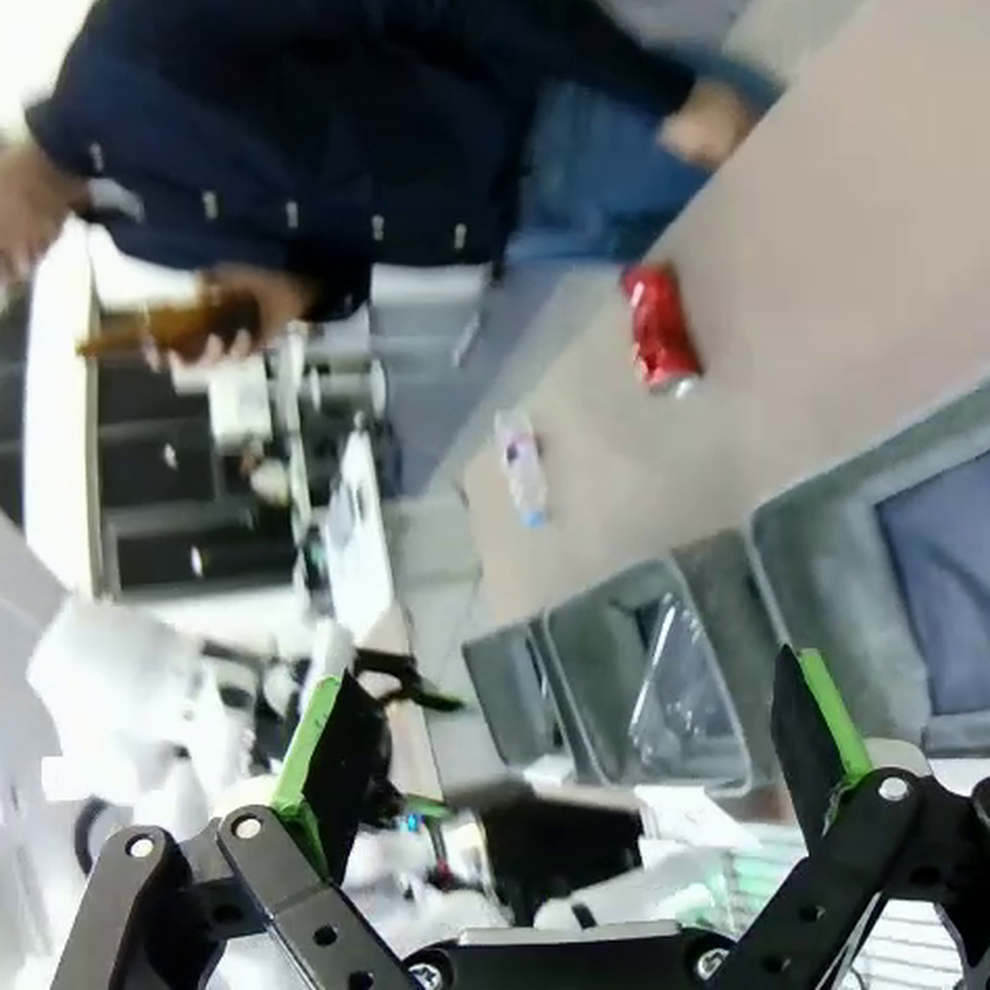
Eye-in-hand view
Which way should the wrist camera pan, right or left, to bring the CAN basket at pixel [807, 576] to the middle of the image? Right
If the robot kept only the left half of the image, would the part of the CAN basket at pixel [807, 576] still be visible? No
